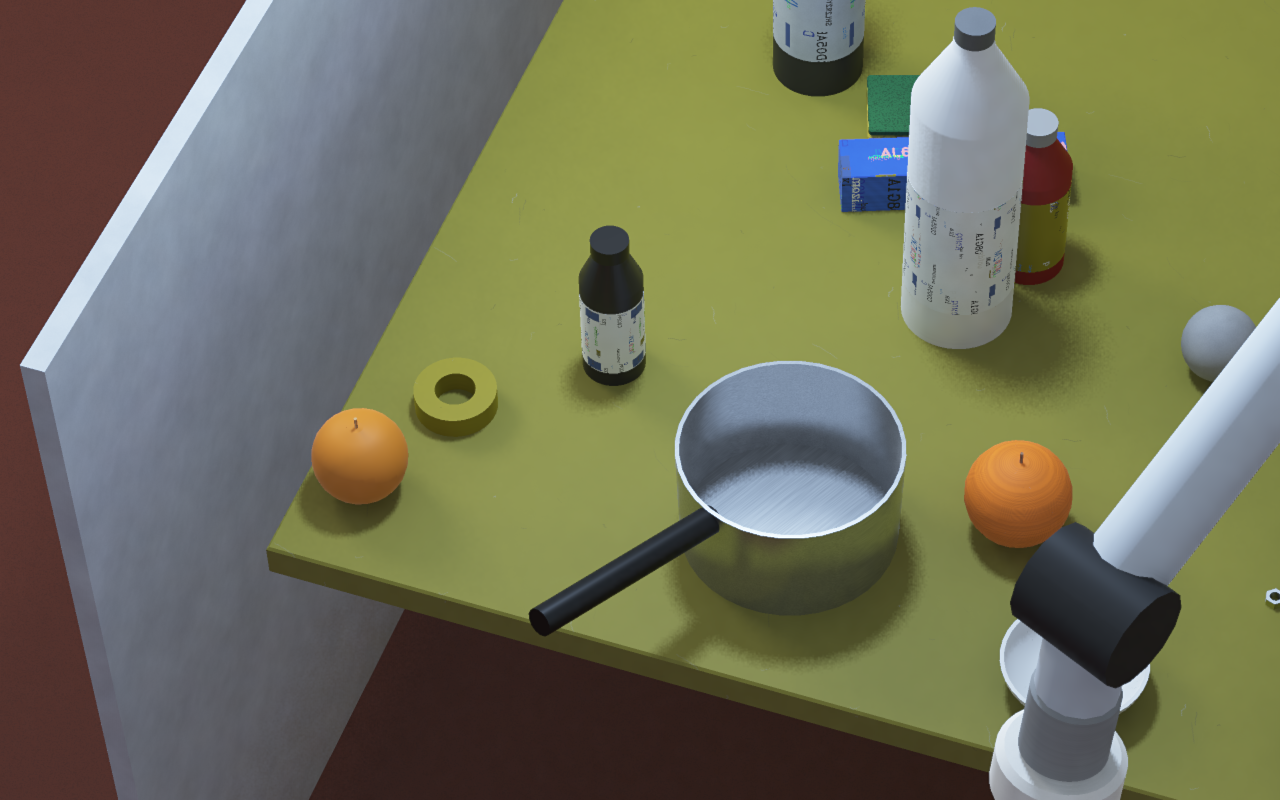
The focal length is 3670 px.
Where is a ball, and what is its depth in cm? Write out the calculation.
Pixel: (1214, 339)
Opposite edges: (1189, 366), (1235, 308)
Apparent size = √((1235 − 1189)² + (366 − 308)²) = 74 px
True size ≈ 5.7 cm
Distance from the camera = focal length × true size ÷ apparent size = 3670 × 5.7 ÷ 74 = 282.7 cm
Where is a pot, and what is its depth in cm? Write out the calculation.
Pixel: (772, 496)
Opposite edges: (705, 389), (723, 597)
Apparent size = √((723 − 705)² + (597 − 389)²) = 209 px
True size ≈ 15.6 cm
Distance from the camera = focal length × true size ÷ apparent size = 3670 × 15.6 ÷ 209 = 273.9 cm
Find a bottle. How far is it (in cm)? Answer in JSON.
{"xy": [1043, 201], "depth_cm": 284.6}
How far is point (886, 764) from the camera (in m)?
3.561
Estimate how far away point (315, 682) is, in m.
3.477
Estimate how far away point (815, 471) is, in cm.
279.3
